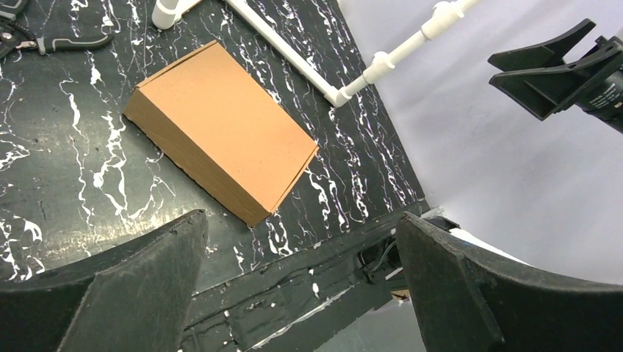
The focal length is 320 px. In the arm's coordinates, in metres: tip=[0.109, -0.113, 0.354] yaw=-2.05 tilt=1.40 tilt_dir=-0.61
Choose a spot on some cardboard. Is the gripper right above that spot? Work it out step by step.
Cardboard: pixel (200, 106)
Going straight down, the gripper lands at: (135, 294)
Gap right in the picture ≈ 0.016 m
Gap up in the picture ≈ 0.262 m
Picture right, in the arm's axes = (cos(yaw), sin(yaw)) = (cos(-2.05), sin(-2.05)) = (-0.461, -0.887)
Picture up, in the arm's axes = (-sin(yaw), cos(yaw)) = (0.887, -0.461)
Move = gap right × picture right + gap up × picture up = 0.016 × (-0.461, -0.887) + 0.262 × (0.887, -0.461) = (0.225, -0.135) m
Target = tip + move = (0.109, -0.113) + (0.225, -0.135) = (0.334, -0.248) m
Distance to move = √(0.225² + (-0.135)²) = 0.262 m
Lined up (within 0.02 m)? 0.262 ≥ 0.02, so no
